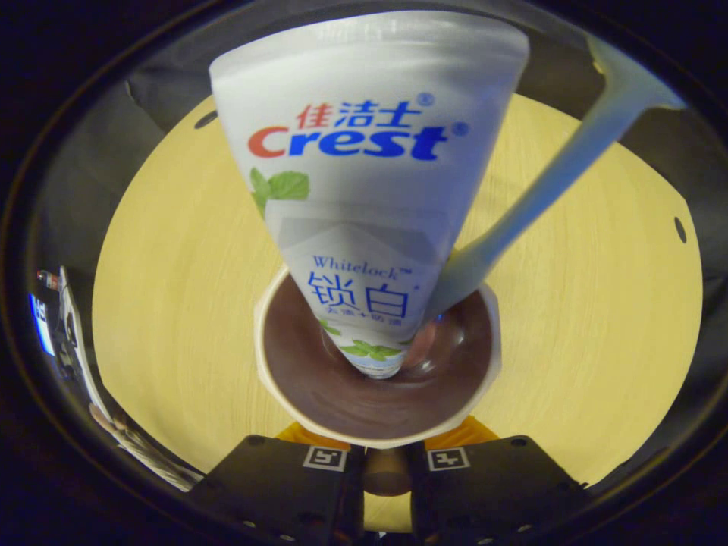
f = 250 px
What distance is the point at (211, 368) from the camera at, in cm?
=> 17.5 centimeters.
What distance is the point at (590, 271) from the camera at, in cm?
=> 15.6 centimeters.
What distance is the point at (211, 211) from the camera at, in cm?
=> 20.9 centimeters.
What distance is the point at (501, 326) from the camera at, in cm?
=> 15.7 centimeters.
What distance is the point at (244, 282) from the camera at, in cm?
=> 18.8 centimeters.
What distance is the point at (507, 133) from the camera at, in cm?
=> 19.6 centimeters.
